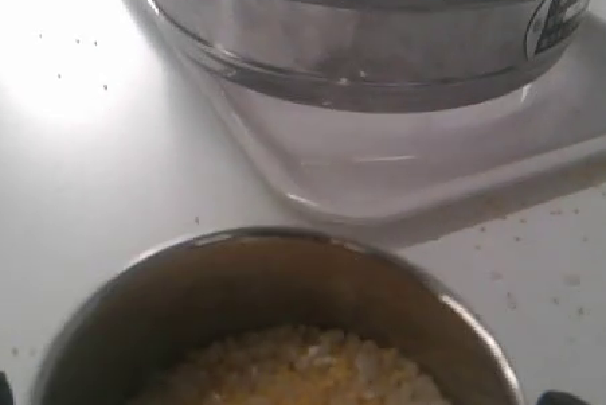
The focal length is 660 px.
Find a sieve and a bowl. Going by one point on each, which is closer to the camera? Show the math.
Sieve: at (340, 32), depth: about 23.4 cm
Bowl: at (196, 291), depth: about 11.7 cm
Comparison: 11.7 < 23.4
Closer to the camera: bowl
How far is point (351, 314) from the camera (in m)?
0.120
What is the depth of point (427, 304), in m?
0.110
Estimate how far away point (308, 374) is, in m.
0.117
